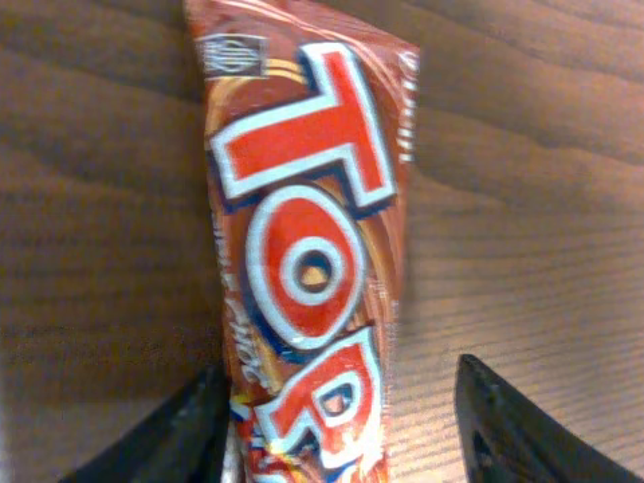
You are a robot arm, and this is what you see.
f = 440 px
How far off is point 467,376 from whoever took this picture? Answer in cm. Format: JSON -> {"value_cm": 8.7}
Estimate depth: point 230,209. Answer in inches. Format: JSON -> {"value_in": 2.9}
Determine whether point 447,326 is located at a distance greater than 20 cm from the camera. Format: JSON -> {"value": false}
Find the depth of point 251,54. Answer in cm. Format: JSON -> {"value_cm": 7.4}
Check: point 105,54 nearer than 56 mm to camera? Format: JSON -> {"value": false}
